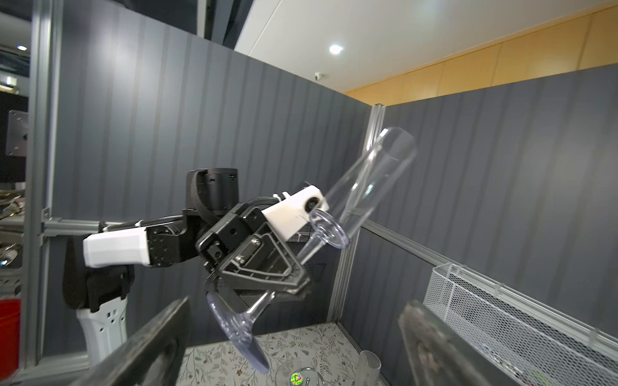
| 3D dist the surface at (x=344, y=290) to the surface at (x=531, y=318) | 65.6 cm |
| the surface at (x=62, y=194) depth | 57.4 cm |
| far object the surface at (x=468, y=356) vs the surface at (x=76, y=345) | the surface at (x=76, y=345) |
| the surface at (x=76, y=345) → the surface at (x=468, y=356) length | 98.6 cm |
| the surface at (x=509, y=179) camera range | 53.9 cm |
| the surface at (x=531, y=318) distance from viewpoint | 46.1 cm |
